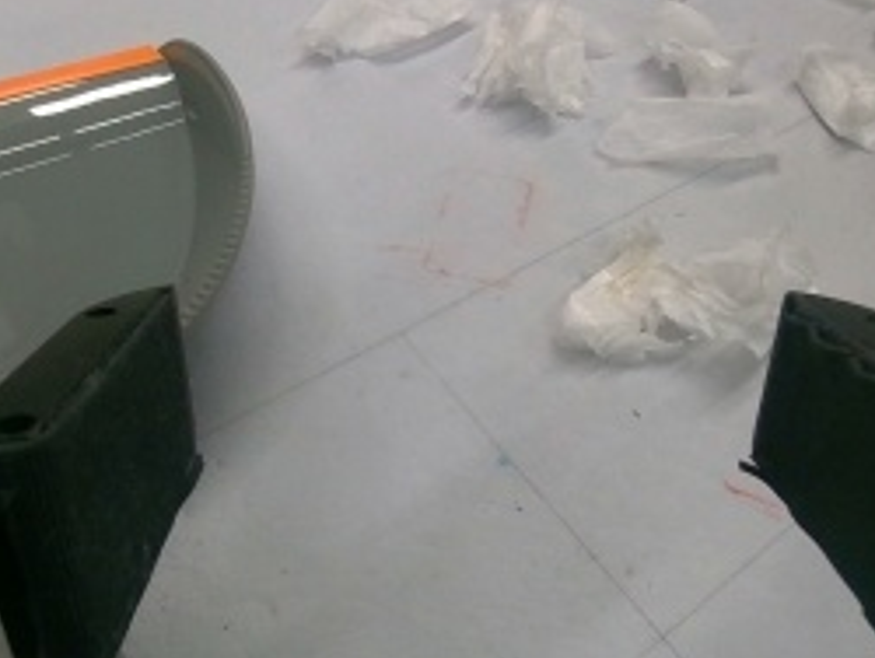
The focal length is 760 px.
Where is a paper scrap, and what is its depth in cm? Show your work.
Position in the image: (372, 22)
Edge pixels: (306, 22), (463, 22)
Span in pixels = 463 - 306 = 157 px
Physical span ≈ 5.4 cm
Distance from the camera = focal length · physical span / span in pixels = 760 · 5.4 / 157 = 26.1 cm
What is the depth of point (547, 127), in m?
0.239
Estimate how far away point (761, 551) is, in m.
0.166
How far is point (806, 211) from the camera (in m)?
0.227
